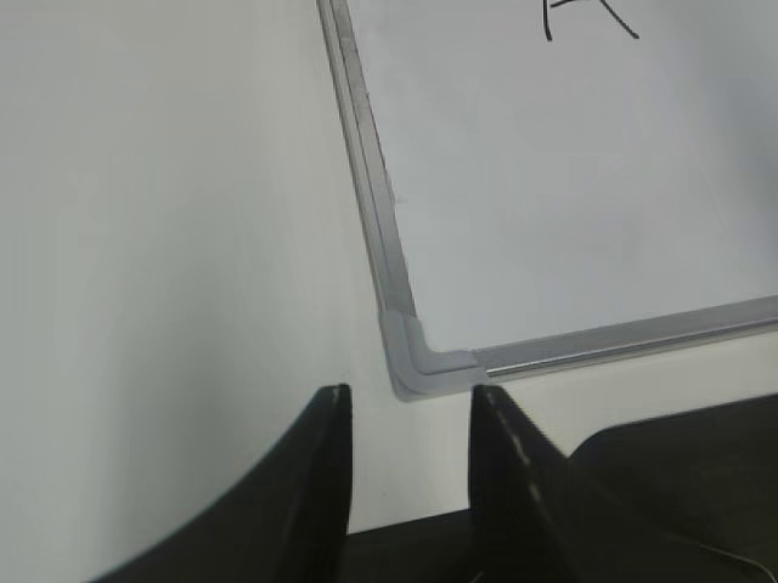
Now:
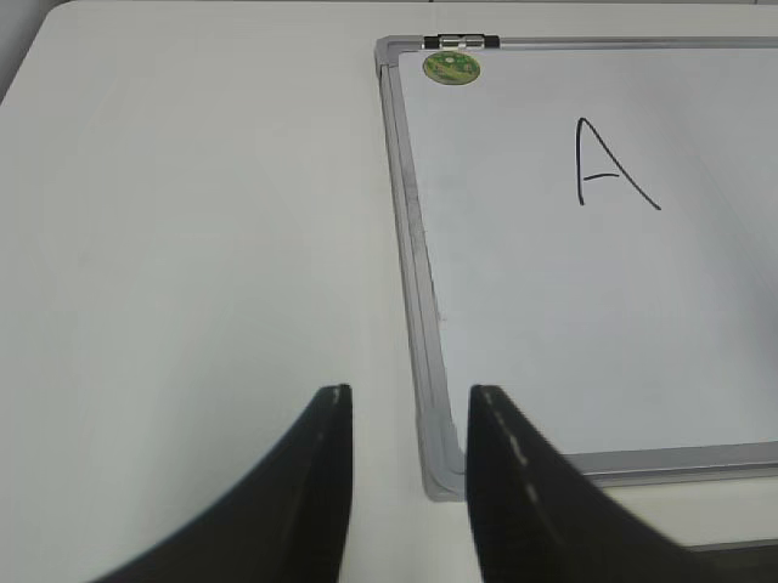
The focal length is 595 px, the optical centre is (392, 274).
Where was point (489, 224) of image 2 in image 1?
[443, 76]
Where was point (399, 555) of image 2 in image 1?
[371, 467]
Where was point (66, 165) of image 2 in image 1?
out of view
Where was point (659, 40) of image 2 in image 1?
out of view
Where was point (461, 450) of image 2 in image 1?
[428, 348]
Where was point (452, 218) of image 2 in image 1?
[400, 73]
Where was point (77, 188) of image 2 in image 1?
out of view
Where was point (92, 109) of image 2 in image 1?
out of view
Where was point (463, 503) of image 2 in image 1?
[435, 403]
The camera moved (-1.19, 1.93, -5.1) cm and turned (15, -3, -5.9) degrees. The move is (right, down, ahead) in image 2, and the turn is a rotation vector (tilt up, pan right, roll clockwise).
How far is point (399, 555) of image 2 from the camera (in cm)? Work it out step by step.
Match in image 1: (371, 467)
Lens distortion: small
With the camera's turn undone = (371, 467) rotated by (-15, 3, 5.9) degrees = (370, 657)
Shift in y = 657 − 555 = 102 px
Pixels from centre = 657 − 274 = 383 px
Depth = (focal length × move down − pixels from centre × move ahead) / shift = (595 × 1.93 − 383 × (-5.1)) / 102 = (1148.35 − (-1953.3)) / 102 = 3101.65 / 102 = 30.4 cm
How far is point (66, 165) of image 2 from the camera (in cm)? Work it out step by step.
Match in image 1: out of view, so can't triangulate
Estimated depth ≈ 44.5 cm
